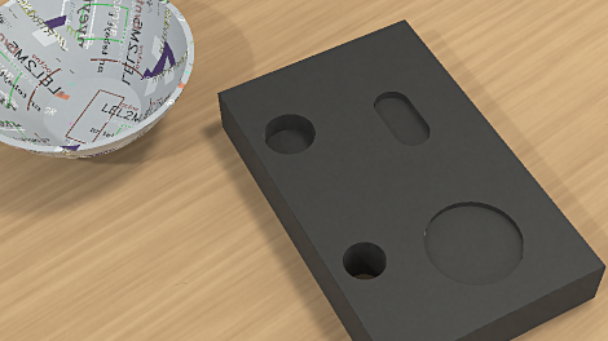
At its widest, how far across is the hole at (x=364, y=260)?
about 0.8 inches
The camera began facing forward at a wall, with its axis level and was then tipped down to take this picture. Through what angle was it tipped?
about 53 degrees
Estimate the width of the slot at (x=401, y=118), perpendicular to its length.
about 0.7 inches
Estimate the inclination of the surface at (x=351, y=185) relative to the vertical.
about 90 degrees
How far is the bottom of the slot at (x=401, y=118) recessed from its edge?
about 0.2 inches
